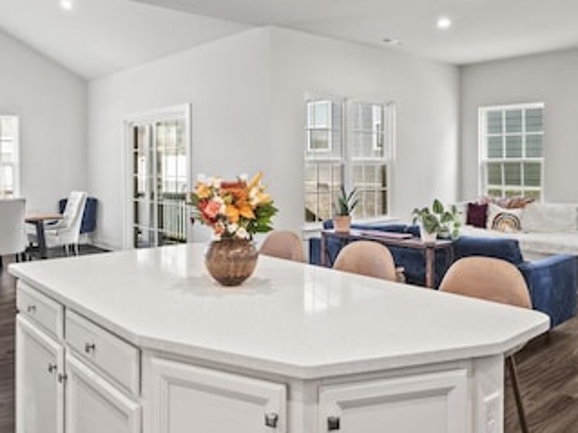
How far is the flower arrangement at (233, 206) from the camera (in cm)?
219.3
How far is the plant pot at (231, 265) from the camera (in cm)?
221.7
